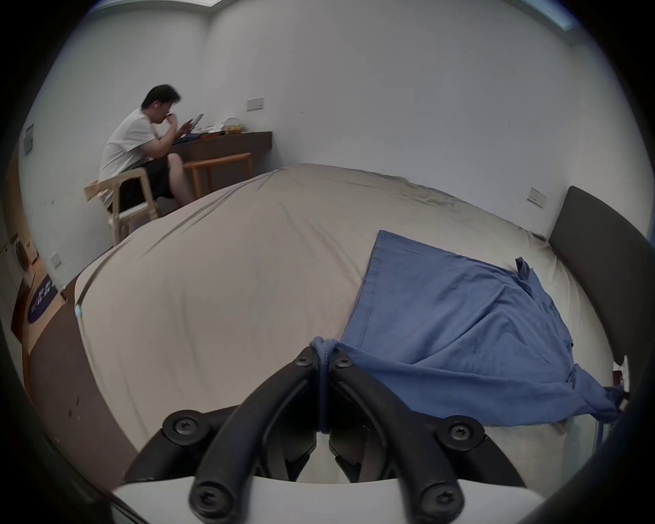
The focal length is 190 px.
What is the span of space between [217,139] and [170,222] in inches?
28.66

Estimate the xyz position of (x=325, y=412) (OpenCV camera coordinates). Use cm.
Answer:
(-0.1, 7.6, 8.0)

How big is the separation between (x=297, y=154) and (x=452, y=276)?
1.367m

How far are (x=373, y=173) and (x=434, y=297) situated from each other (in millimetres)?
1093

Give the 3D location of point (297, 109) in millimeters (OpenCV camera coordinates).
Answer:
(-217, -1103, 1100)

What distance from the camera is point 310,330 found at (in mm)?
267

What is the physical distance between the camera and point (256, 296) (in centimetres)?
30.8

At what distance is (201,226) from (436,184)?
1.283 metres

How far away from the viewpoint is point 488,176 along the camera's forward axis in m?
0.879

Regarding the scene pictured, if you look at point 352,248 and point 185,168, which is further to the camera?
point 185,168

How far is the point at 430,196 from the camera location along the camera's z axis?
93.8cm

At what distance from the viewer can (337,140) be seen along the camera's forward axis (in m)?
1.155

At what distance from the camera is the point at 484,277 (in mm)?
355

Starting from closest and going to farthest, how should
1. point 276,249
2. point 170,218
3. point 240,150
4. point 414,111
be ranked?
point 276,249, point 170,218, point 414,111, point 240,150

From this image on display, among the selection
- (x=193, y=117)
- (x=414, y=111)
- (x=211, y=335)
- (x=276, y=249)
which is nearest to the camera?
(x=211, y=335)

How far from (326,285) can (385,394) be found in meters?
0.282

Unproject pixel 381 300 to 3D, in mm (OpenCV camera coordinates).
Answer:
(88, 62, 310)

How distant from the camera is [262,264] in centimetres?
37.2

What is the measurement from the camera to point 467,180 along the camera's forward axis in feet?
3.157

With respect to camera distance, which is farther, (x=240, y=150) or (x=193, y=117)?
(x=193, y=117)

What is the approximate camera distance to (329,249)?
430 mm

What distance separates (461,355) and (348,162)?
4.282 feet

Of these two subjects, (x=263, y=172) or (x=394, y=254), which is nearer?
(x=394, y=254)
